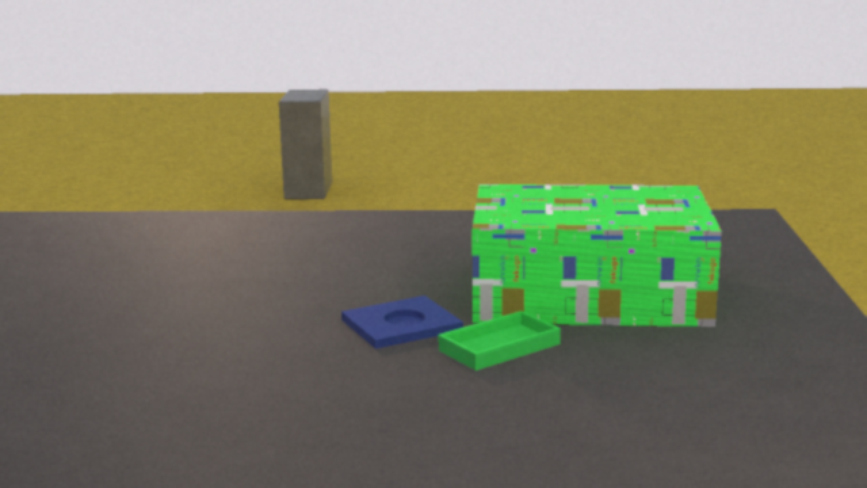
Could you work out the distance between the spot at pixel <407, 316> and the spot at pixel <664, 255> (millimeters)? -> 261 mm.
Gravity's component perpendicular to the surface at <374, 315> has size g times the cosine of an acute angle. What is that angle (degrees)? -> 0 deg.
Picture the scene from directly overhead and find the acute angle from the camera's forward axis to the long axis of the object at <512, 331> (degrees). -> 55 deg.
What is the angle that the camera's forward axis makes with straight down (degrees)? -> 72 deg.
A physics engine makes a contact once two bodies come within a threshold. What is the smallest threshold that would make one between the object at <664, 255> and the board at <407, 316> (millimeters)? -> 17 mm.
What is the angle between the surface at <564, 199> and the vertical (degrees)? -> 90 deg.
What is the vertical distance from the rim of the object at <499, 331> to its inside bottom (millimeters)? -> 13 mm.
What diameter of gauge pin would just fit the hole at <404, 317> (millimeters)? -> 41 mm.
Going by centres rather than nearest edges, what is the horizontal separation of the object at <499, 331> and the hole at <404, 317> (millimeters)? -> 106 mm.
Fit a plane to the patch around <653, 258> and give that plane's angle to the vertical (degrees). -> 0 deg.
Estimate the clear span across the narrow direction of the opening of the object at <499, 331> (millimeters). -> 51 mm.
